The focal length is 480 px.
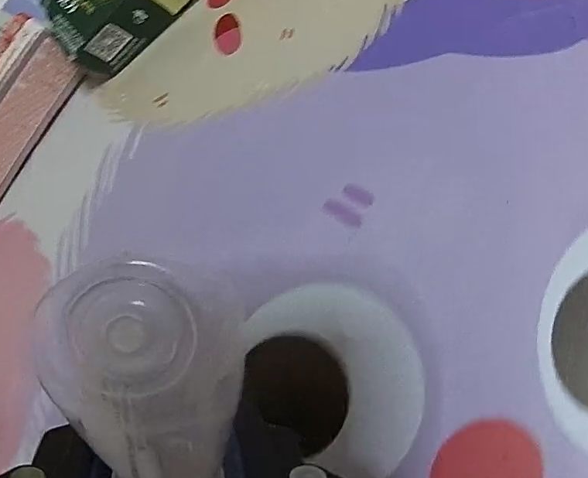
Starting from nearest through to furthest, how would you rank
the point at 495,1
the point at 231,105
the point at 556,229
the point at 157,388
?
the point at 157,388 < the point at 556,229 < the point at 495,1 < the point at 231,105

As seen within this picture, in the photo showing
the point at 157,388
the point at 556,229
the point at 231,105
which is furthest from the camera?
the point at 231,105

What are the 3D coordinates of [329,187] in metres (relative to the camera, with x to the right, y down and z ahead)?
(0.012, -0.017, 0.155)

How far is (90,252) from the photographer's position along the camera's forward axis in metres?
0.189

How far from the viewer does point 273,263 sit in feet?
0.508

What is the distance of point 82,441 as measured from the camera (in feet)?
0.278

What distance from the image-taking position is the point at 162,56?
0.683 feet

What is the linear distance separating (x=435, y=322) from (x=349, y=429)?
0.039 metres

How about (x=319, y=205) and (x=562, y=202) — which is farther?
(x=319, y=205)

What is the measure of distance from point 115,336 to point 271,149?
0.317 ft

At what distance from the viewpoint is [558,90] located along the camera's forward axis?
132 millimetres

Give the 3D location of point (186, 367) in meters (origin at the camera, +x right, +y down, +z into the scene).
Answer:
(-0.021, 0.026, 0.092)

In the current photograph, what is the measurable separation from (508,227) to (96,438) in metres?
0.121

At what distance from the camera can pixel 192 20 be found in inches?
8.12

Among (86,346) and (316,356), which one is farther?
(316,356)

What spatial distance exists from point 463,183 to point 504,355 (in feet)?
0.168

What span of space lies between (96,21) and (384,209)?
0.154 metres

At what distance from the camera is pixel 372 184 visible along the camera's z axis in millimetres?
149

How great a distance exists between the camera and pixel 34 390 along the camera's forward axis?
0.594ft

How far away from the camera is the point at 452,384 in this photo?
0.123 meters

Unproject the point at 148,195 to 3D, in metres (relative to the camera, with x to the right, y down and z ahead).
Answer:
(-0.059, -0.018, 0.185)

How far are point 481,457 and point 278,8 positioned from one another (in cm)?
18.1
